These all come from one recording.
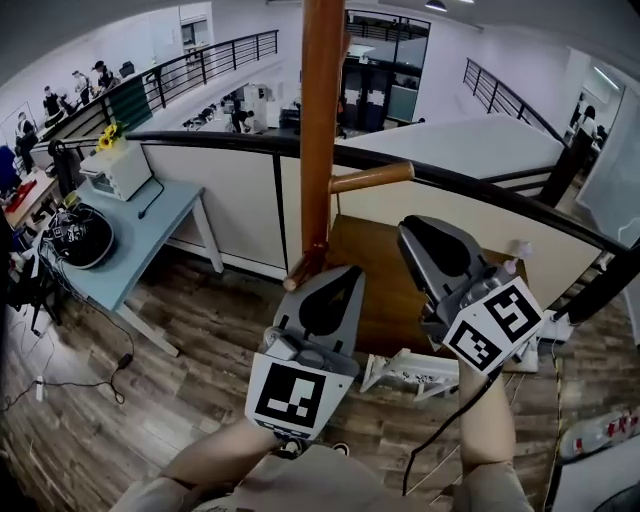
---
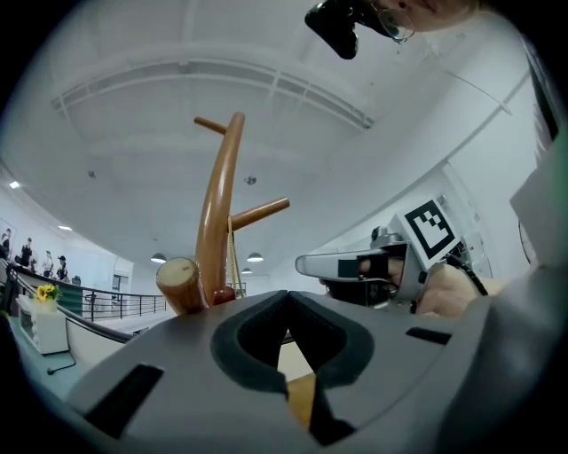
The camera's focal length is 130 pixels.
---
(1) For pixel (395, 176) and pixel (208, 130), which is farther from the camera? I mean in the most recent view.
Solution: Of pixel (395, 176) and pixel (208, 130), the one with the larger depth is pixel (208, 130).
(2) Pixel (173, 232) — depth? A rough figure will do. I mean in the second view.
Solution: The distance between the lens and pixel (173, 232) is 4.2 m.
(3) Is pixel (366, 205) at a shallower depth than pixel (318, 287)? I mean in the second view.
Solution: Yep.
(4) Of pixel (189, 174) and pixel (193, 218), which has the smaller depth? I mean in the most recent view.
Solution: Between pixel (189, 174) and pixel (193, 218), the one that comes first in depth is pixel (189, 174).
